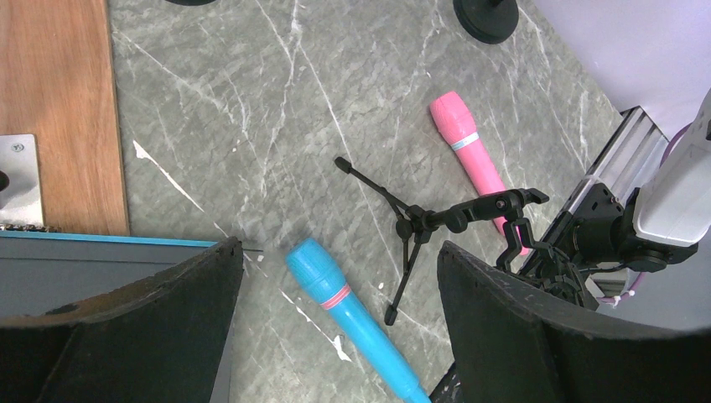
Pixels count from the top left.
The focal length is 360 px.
[request] So how far away from us is the spot at pixel (262,343) in this picture?
[reply] 14.7in
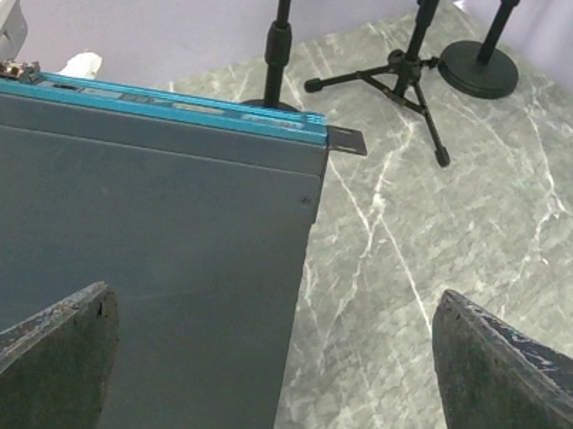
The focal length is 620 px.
[request] So how far away from us is the spot at pixel (151,124) in this picture?
[reply] 11.6in
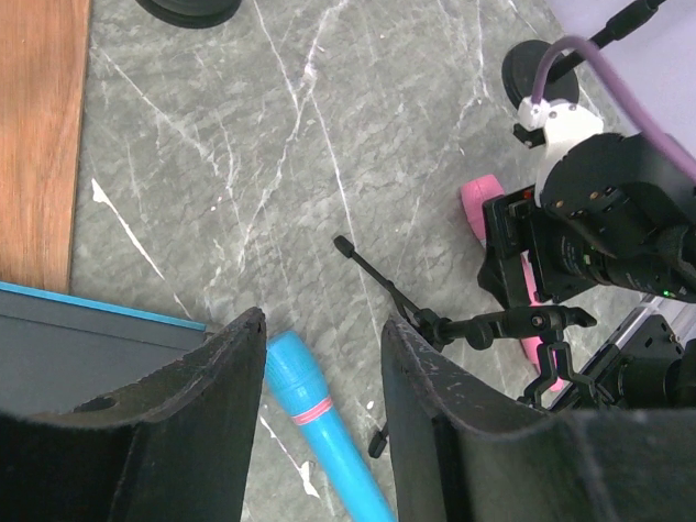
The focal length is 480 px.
[request] So how far away from us is the spot at pixel (432,264) in this picture?
[reply] 19.3in
